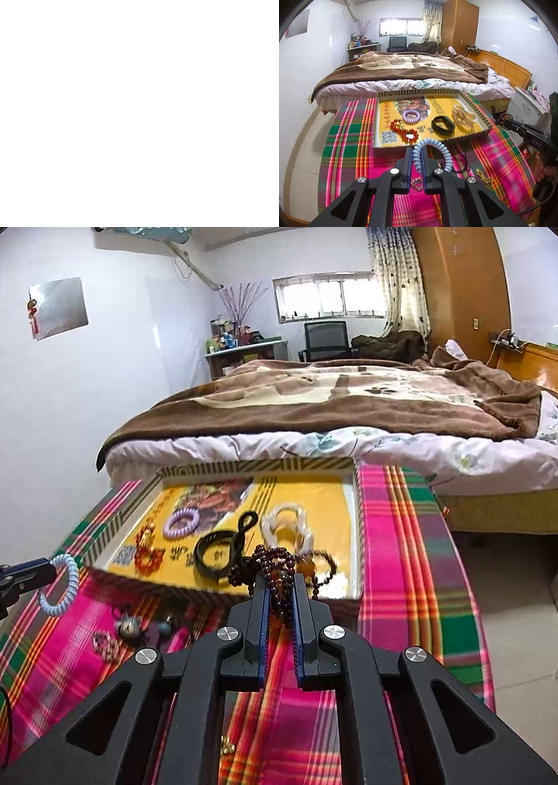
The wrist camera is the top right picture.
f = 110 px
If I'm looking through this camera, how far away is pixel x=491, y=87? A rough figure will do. 77 centimetres
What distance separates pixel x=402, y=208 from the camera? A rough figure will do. 14 centimetres
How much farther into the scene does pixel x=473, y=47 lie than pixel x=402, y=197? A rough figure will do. 134 centimetres
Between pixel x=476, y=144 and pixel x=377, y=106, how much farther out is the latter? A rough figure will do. 6 centimetres
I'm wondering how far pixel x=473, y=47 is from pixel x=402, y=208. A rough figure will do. 239 centimetres
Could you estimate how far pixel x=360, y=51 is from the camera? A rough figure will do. 186 centimetres
